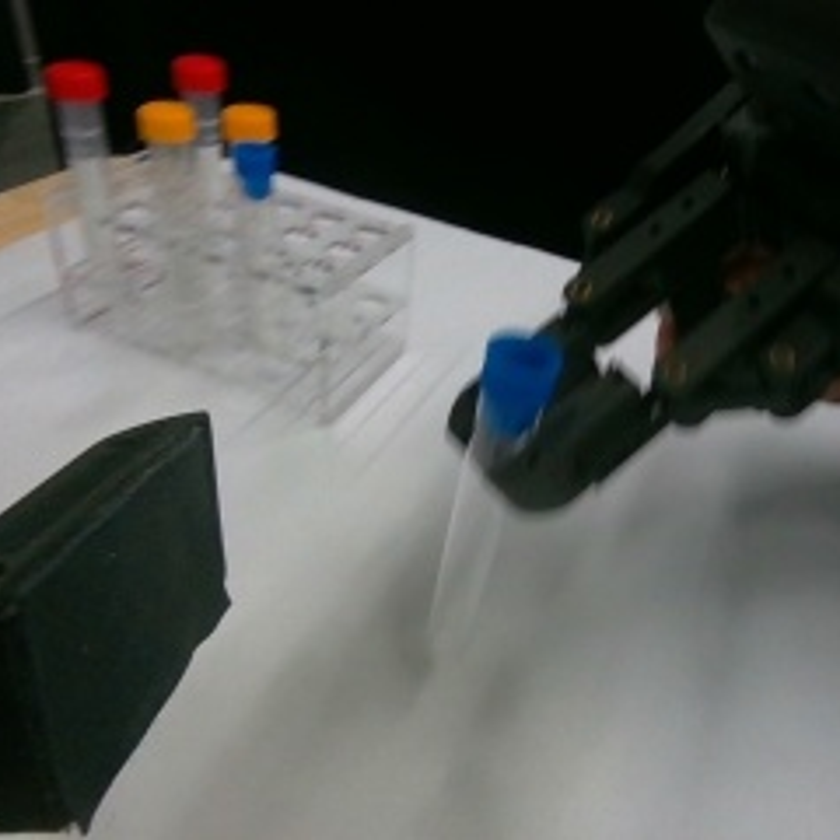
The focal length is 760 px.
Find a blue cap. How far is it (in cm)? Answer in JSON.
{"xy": [523, 358], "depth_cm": 17.1}
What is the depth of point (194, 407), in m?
0.355
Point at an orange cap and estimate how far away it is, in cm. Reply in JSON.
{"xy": [166, 117], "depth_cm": 31.2}
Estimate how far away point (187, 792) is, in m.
0.219
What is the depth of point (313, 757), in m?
0.233
